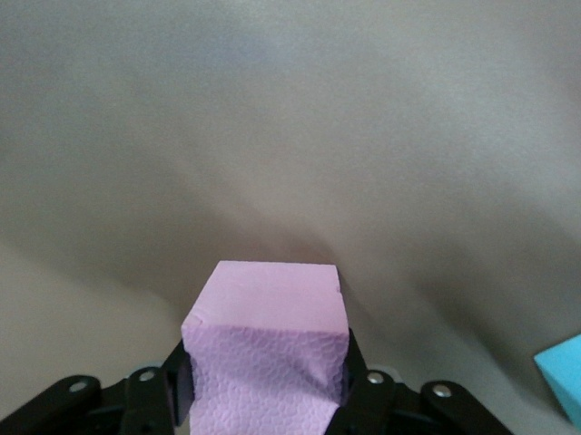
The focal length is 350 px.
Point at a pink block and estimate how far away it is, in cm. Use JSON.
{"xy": [265, 331], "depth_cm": 12.4}
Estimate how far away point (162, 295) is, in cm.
18.7
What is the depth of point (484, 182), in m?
0.163
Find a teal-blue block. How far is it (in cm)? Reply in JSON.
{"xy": [559, 362], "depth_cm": 18.2}
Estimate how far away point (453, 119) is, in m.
0.156
